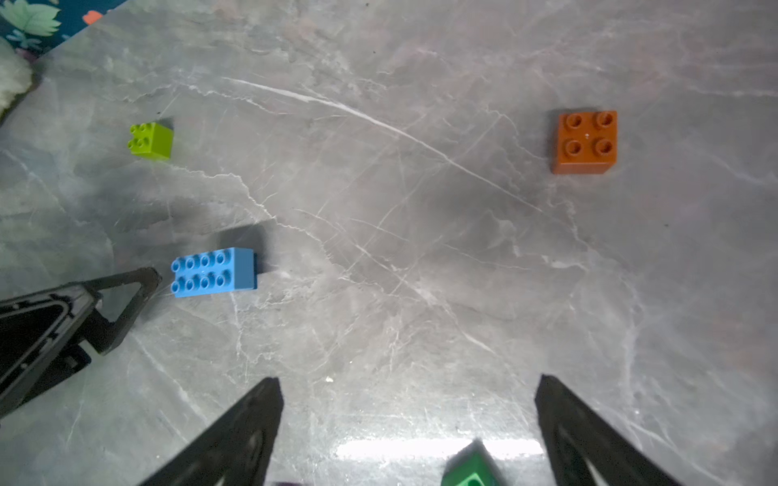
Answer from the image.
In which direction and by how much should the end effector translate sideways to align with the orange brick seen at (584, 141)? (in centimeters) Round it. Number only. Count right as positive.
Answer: 11
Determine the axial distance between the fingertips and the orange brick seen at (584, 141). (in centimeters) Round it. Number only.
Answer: 12
